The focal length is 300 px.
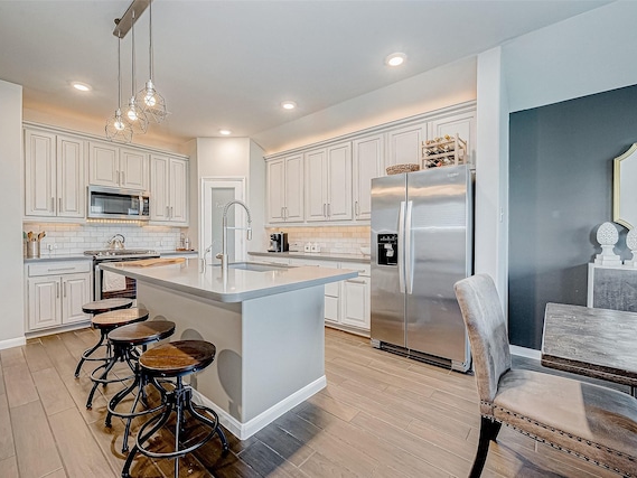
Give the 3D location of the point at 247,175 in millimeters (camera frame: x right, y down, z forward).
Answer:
(-1180, -1056, 4861)

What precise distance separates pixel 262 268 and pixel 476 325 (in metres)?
1.70

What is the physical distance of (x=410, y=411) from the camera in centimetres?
206

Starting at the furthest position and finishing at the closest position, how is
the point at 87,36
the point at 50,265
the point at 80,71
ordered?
the point at 50,265 → the point at 80,71 → the point at 87,36

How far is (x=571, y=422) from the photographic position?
122cm

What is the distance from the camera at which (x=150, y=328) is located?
189cm

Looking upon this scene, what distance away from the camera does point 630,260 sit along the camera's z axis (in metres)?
2.57

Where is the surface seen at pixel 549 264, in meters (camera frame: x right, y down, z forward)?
(2.22, 0.25, 2.96)

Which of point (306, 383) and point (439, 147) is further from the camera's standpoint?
point (439, 147)

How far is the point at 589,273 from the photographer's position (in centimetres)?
267

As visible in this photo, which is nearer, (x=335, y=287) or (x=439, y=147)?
(x=439, y=147)

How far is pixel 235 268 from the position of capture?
2.69 metres

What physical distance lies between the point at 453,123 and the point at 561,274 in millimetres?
1787

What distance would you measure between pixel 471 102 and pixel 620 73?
3.50ft

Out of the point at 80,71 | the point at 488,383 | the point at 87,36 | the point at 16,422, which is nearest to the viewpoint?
the point at 488,383

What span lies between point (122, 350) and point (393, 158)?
3.23 meters

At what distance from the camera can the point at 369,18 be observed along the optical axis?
222 cm

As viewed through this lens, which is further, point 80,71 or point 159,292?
point 80,71

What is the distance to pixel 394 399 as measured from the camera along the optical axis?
221 cm

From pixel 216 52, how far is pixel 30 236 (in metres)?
3.24

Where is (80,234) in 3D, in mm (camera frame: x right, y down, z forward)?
(-3369, -63, 4037)

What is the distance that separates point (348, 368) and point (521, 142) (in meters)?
2.83

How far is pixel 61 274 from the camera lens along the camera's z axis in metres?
3.45
